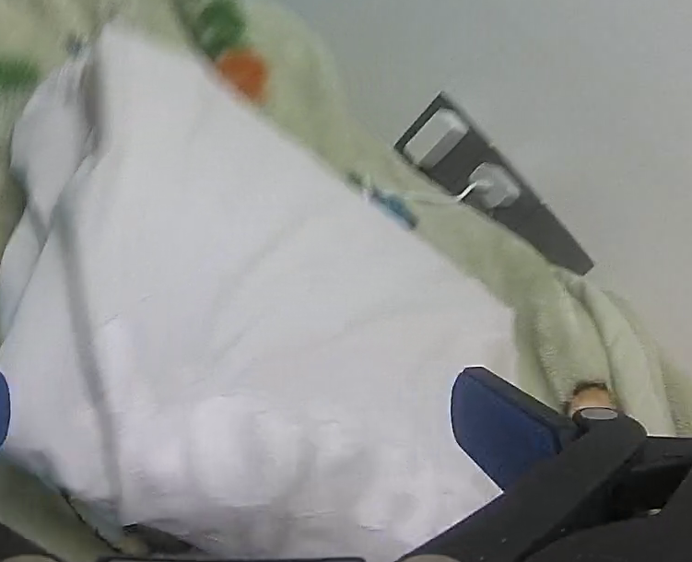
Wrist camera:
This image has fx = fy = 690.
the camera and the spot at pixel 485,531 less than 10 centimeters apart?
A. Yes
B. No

A. Yes

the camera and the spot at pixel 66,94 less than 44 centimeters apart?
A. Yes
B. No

A. Yes

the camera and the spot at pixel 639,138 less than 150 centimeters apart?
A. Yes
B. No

A. Yes

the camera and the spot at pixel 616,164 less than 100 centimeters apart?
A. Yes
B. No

A. Yes

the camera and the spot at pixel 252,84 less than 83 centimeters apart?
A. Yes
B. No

A. Yes

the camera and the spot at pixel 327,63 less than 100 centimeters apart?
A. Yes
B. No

A. Yes

